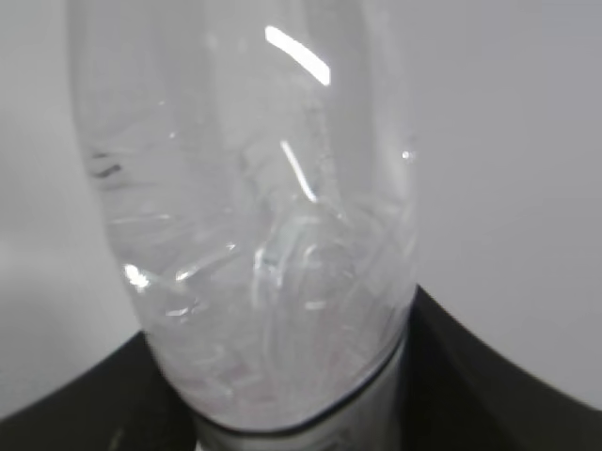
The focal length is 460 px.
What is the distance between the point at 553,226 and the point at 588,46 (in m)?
0.131

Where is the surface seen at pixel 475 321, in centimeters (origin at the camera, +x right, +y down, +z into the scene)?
(11.4, 7.5, 30.8)

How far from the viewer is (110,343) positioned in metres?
0.285

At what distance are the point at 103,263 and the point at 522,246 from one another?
26.9 centimetres

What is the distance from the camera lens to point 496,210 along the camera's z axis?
31.1cm

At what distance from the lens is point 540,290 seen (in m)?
0.304

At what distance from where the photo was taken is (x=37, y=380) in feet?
0.754

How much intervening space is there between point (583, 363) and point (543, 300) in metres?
0.044

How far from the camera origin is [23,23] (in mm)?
240

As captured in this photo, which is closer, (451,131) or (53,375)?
(53,375)

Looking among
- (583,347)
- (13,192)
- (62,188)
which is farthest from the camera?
(583,347)

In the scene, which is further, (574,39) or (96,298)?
(574,39)

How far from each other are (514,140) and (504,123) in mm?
14

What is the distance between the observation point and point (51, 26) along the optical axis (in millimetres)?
259

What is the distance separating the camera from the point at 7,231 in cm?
22.1

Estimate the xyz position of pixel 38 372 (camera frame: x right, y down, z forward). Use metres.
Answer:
(-0.132, 0.082, 0.231)

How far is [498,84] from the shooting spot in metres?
0.323

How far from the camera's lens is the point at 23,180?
232 mm

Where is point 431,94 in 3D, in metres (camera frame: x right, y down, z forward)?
(0.088, -0.079, 0.319)

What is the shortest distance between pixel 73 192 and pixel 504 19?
1.022 feet

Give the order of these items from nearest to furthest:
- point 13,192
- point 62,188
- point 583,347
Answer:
point 13,192 < point 62,188 < point 583,347

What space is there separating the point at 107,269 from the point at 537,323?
0.276m

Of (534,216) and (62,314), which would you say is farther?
(534,216)
